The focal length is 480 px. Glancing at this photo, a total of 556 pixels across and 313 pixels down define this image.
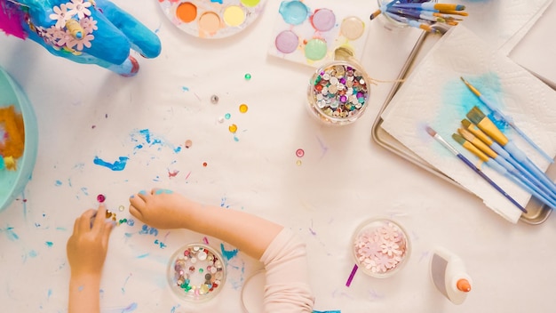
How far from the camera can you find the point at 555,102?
0.74m

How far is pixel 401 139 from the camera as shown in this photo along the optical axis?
0.75m

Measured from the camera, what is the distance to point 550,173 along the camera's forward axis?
2.51ft

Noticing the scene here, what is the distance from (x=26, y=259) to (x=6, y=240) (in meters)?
0.04

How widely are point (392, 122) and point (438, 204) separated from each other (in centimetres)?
16

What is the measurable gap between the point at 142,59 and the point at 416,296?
23.3 inches

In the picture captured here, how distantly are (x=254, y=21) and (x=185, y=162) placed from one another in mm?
256

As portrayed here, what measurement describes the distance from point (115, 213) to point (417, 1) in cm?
58

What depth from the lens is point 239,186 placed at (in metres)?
0.78

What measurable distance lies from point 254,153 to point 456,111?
328 millimetres

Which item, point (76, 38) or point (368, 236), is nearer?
point (76, 38)

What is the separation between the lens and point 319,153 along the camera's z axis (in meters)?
0.78

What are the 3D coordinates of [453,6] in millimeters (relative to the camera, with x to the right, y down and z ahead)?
(249, -213, 676)

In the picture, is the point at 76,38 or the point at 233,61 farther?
the point at 233,61

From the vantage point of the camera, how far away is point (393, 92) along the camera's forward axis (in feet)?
2.51

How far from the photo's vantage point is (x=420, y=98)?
749mm

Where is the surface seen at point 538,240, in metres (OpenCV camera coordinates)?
(0.42, 0.14, 0.77)

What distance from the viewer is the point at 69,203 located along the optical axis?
0.78 meters

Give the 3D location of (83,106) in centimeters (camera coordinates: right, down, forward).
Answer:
(-32, -8, 79)

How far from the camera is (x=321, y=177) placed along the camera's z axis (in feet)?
2.55

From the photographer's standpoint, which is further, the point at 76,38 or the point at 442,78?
the point at 442,78
